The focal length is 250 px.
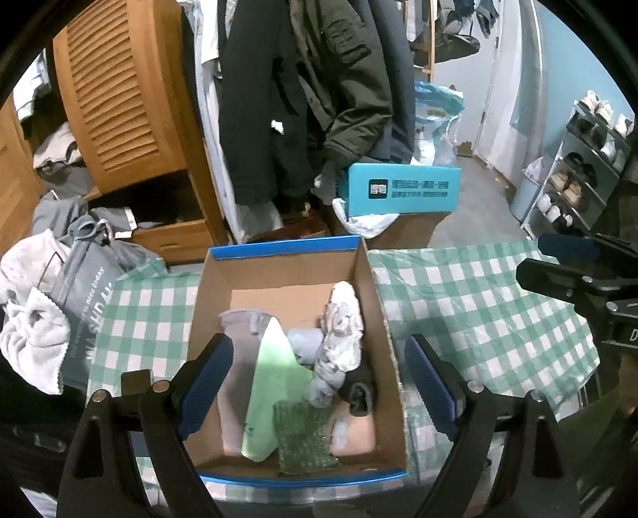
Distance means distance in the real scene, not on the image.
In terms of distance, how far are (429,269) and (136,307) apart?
590 millimetres

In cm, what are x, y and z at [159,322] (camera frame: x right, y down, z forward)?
(-29.7, 10.0, 38.2)

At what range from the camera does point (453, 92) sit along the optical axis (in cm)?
41.8

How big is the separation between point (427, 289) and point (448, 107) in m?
0.49

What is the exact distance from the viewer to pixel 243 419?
25.9 cm

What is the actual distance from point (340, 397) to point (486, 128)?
2.06 metres

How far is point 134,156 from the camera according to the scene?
515mm

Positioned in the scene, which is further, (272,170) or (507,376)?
(272,170)

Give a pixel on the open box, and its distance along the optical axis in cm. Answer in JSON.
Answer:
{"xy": [279, 249], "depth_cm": 34.4}

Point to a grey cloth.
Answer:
[235,359]

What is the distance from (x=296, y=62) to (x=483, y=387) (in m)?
0.64

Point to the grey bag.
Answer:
(86, 287)

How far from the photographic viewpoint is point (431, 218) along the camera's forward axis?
0.69m

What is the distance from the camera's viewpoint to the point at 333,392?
278 millimetres

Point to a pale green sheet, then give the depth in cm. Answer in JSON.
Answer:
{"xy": [271, 383], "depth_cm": 28.9}

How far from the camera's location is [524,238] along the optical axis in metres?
1.02

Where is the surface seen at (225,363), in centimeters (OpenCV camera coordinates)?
(-4.2, 4.3, 10.0)

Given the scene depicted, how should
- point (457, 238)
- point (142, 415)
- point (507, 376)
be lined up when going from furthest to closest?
point (457, 238)
point (507, 376)
point (142, 415)

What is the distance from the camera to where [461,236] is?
102.1cm

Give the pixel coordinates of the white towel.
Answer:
[28,331]

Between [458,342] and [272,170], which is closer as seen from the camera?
[458,342]

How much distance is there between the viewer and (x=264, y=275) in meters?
0.39
